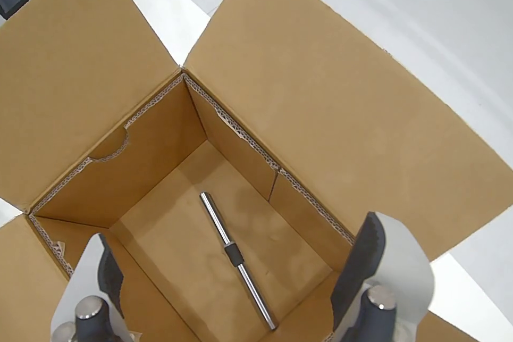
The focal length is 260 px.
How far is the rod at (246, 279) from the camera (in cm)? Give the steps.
True size ≈ 21.9 cm
Edges: (203, 192), (271, 329)
Size in the image = sqrt((271 - 203)^2 + (329 - 192)^2) = 153 px
Distance from the camera = focal length * true size / size in the image = 260 * 21.9 / 153 = 37.2 cm
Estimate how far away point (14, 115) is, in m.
0.225
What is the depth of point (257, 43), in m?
0.229
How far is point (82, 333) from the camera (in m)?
0.073
